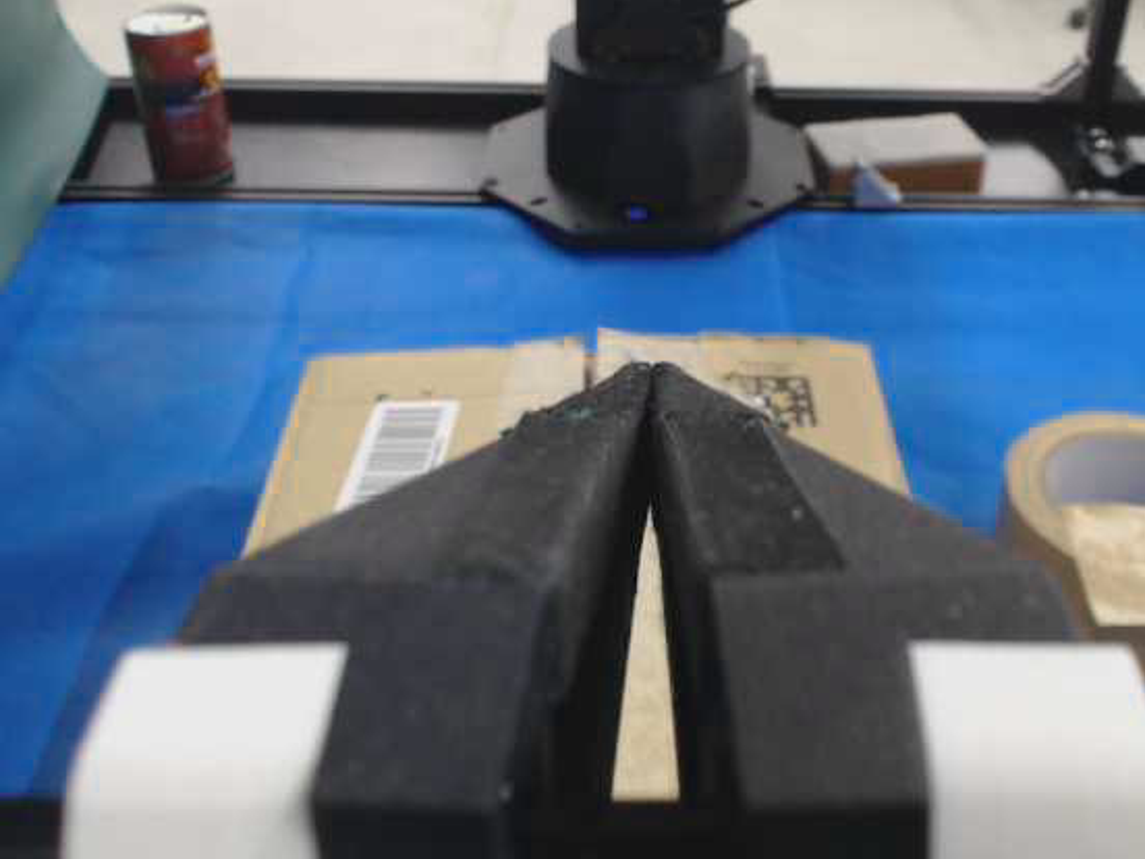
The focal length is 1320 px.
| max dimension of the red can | 113 mm |
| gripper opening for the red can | 53 mm |
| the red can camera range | 825 mm |
